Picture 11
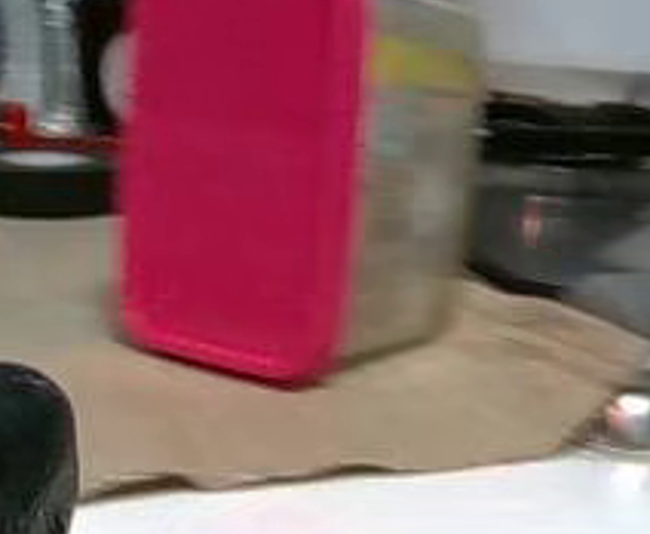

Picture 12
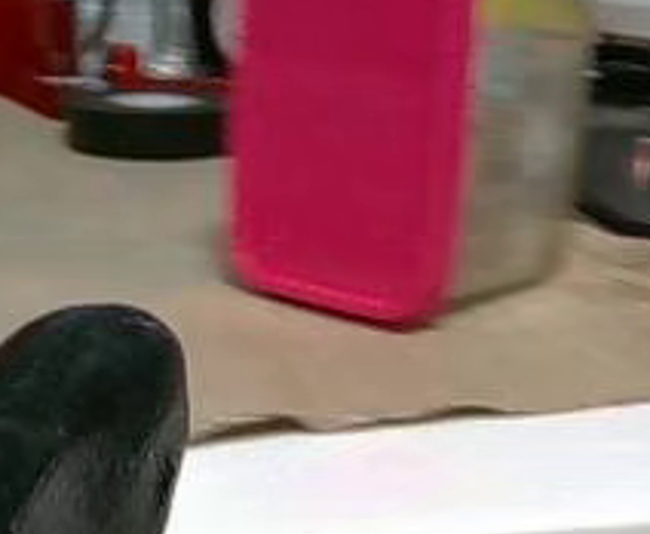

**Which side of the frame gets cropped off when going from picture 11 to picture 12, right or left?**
right

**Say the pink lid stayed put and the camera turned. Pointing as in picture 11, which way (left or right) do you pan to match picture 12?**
left

